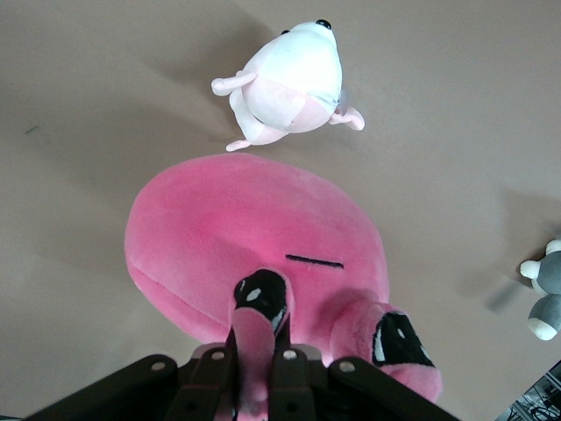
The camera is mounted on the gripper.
<question>ok so the surface at [276, 28] and the surface at [437, 267], which one is further away from the camera in this shot</question>
<answer>My answer is the surface at [437, 267].</answer>
<question>Guess how far the surface at [19, 184] is from the lens.</question>
<answer>The depth is 445 millimeters.</answer>
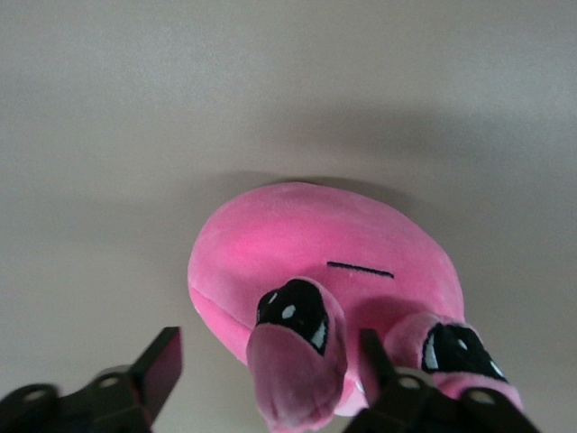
<question>ok so the surface at [83, 112] and the surface at [524, 303], which one is further away from the camera in this shot</question>
<answer>My answer is the surface at [524, 303].</answer>
<question>Guess how far the surface at [306, 152] is from the lens.</question>
<answer>The depth is 277 millimeters.</answer>
